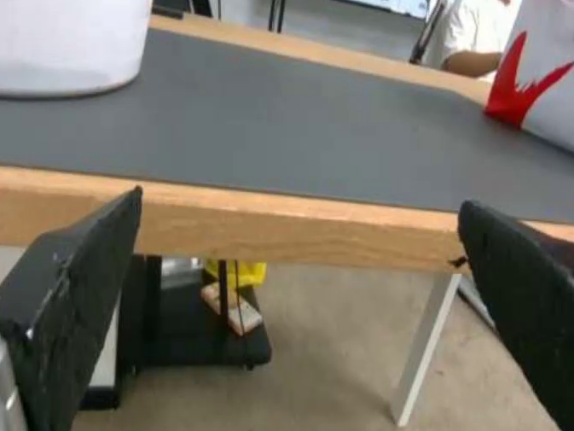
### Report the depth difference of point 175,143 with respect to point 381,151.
About -8.6 cm

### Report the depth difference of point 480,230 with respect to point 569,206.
About -21.4 cm

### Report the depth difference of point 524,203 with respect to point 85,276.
About 21.0 cm

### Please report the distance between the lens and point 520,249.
About 10.2 cm

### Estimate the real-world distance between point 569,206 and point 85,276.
About 35.7 cm

